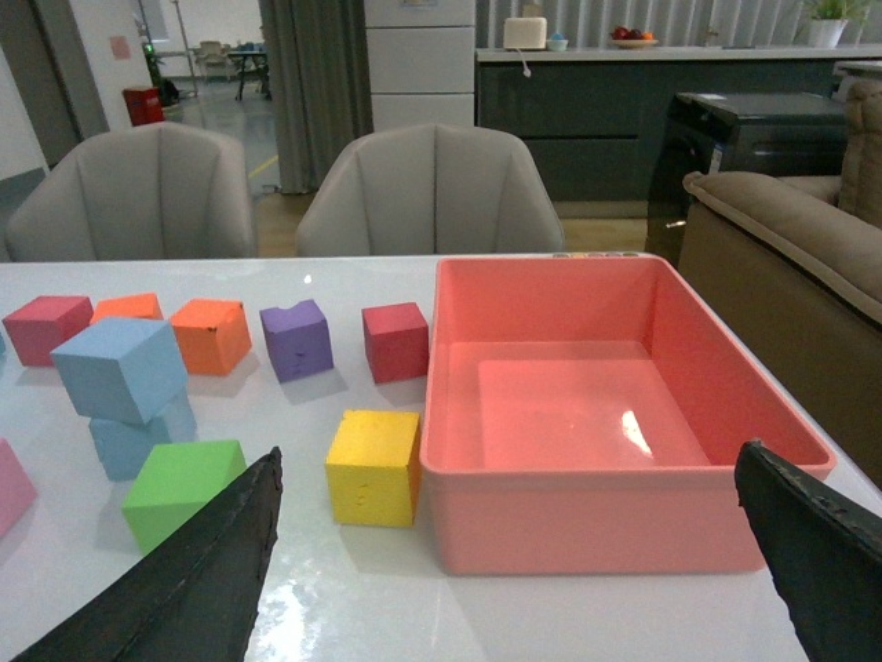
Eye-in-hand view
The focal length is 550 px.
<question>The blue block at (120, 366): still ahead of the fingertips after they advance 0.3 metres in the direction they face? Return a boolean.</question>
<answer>False</answer>
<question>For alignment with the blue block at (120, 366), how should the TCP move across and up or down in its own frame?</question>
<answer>The gripper should go 24 centimetres left and 15 centimetres down.</answer>
